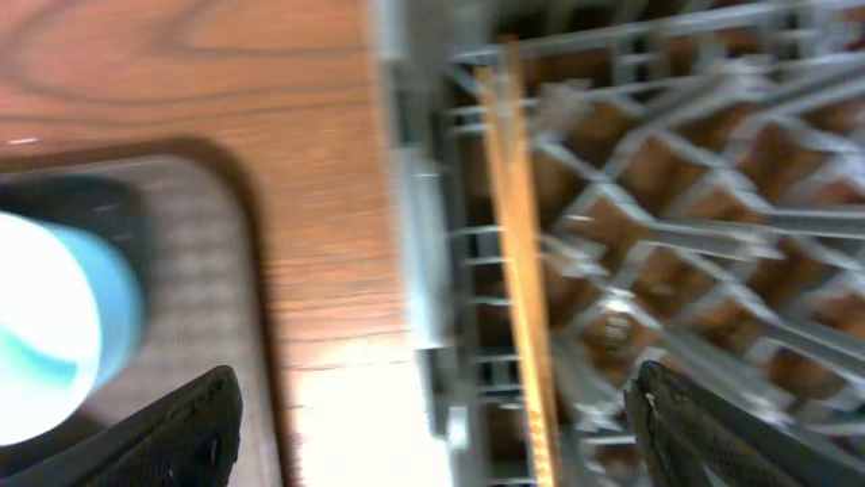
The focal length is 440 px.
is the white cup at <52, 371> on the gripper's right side no
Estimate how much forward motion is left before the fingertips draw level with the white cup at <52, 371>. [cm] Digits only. 13.5
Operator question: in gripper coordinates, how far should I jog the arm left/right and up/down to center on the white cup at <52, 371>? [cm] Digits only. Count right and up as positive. -23.1, -11.1
